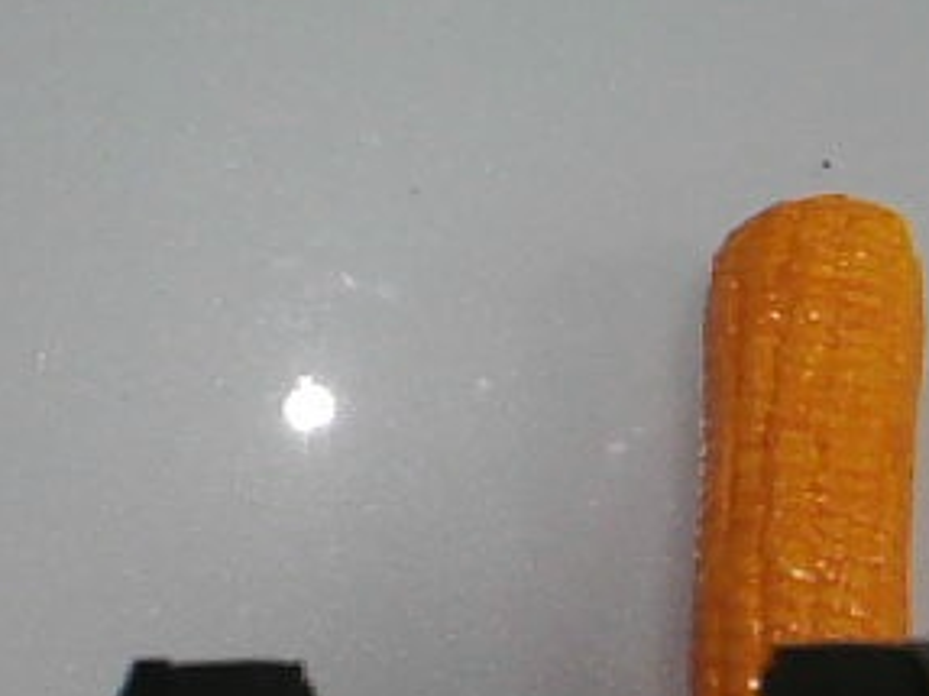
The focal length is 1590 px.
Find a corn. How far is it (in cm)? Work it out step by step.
Position in the image: (817, 280)
Edges: (702, 516), (912, 524)
Span in the image = sqrt((912 - 702)^2 + (524 - 516)^2) = 210 px
Physical span ≈ 3.8 cm
Depth = focal length * physical span / span in the image = 1590 * 3.8 / 210 = 28.8 cm
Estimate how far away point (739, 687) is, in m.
0.277
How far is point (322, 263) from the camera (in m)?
0.382
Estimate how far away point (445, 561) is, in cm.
33.6
